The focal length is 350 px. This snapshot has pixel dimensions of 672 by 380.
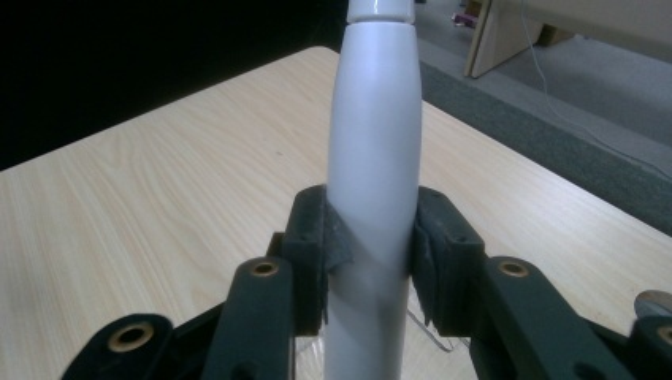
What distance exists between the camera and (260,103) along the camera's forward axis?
46.5 centimetres

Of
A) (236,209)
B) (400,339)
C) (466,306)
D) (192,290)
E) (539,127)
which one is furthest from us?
(539,127)

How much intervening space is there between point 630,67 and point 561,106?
544 millimetres

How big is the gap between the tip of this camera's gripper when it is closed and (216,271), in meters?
0.229

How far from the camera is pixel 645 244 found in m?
0.310

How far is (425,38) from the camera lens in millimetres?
1871

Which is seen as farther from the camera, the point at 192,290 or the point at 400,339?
the point at 192,290

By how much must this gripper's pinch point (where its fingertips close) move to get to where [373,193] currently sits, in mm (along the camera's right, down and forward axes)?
(1, -5, -27)

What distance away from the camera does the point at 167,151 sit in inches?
16.07

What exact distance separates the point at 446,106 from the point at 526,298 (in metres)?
1.739

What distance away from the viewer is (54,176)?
386mm

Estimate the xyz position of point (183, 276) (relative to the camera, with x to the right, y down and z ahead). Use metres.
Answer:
(-0.133, 0.076, 0.299)

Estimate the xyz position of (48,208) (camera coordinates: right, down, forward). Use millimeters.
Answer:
(-298, 19, 355)

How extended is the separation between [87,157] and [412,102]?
44.6 cm

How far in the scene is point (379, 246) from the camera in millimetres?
87

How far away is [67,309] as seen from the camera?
0.282 meters

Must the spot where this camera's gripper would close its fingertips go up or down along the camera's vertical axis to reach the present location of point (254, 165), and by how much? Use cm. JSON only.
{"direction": "up", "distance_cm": 3.4}

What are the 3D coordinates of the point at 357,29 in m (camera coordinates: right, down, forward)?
(0.005, -0.039, 0.084)

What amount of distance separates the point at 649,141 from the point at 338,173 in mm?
1736

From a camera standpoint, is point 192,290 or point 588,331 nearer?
point 588,331

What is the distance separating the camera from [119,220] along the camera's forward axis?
34.1 cm

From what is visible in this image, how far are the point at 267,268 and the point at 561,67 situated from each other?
204.3 cm

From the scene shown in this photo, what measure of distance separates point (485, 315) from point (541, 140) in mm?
1555

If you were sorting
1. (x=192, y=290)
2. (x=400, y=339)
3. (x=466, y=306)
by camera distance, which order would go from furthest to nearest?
(x=192, y=290) > (x=400, y=339) > (x=466, y=306)

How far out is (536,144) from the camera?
54.40 inches

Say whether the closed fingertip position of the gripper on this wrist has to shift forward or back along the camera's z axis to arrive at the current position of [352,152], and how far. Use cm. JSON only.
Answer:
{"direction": "back", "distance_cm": 2.7}

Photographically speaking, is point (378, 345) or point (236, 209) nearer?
point (378, 345)
